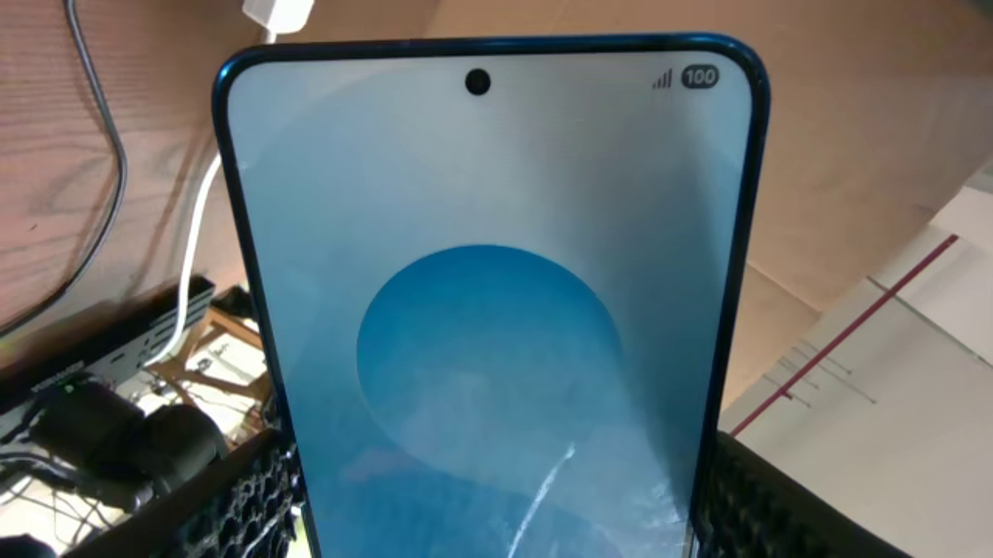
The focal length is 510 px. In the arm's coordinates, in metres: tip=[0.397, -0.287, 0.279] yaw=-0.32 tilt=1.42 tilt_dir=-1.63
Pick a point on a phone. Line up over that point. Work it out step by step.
Phone: pixel (489, 312)
Spot straight below the gripper: (495, 457)
Gap right in the picture ~ 0.025 m
Gap up in the picture ~ 0.007 m
Picture right, in the arm's axes = (cos(yaw), sin(yaw)) = (cos(-0.32), sin(-0.32)) = (0.949, -0.315)
Picture up, in the arm's axes = (-sin(yaw), cos(yaw)) = (0.315, 0.949)
Move = gap right * picture right + gap up * picture up = 0.025 * (0.949, -0.315) + 0.007 * (0.315, 0.949) = (0.026, -0.001) m
New position = tip + move = (0.397, -0.287) + (0.026, -0.001) = (0.423, -0.288) m
Length of the move = sqrt(0.026**2 + (-0.001)**2) = 0.026 m
Lined up to begin with (within 0.02 m)? 0.026 >= 0.02, so no
